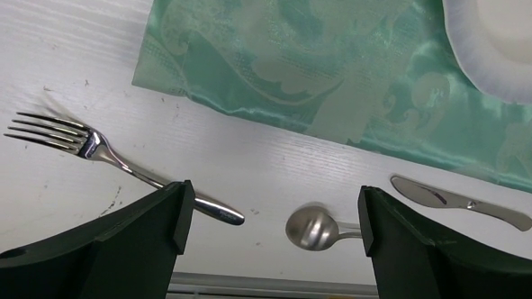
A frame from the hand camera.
Query: Should the hand be moved left or right to match up with the placemat located at [297, 50]?
Result: right
Query: Sideways adjustment for the fork located at [108, 154]? A rough figure will do.
Result: left by 133 mm
Query: How far does the hand need to go straight ahead to be even with the fork located at [108, 154]? A rough figure will do.
Result: 88 mm
